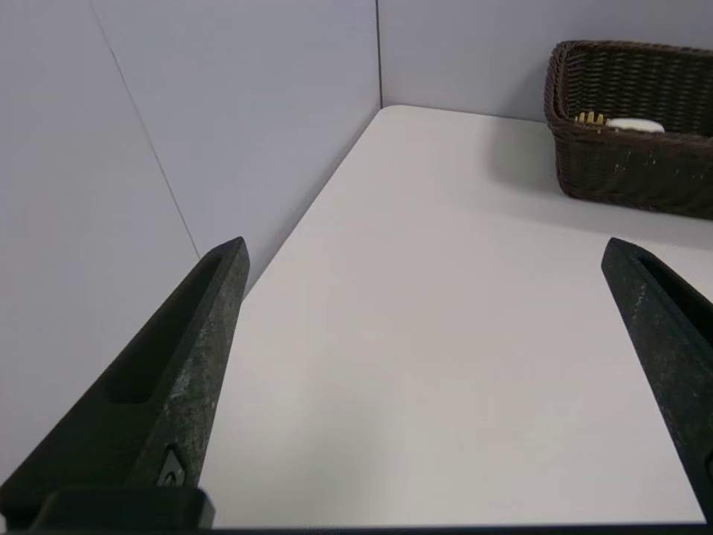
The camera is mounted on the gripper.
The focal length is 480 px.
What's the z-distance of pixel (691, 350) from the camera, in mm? 81mm
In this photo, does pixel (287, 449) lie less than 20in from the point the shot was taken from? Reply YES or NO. YES
